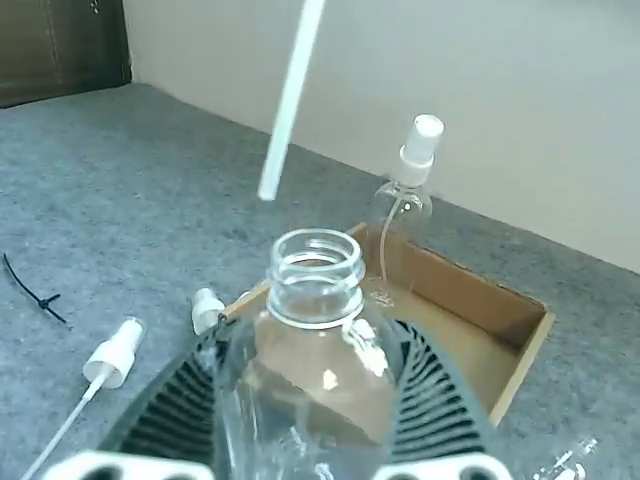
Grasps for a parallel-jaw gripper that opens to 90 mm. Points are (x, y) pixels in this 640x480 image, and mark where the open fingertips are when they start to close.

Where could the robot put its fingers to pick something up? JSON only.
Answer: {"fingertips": [[75, 361], [153, 368]]}

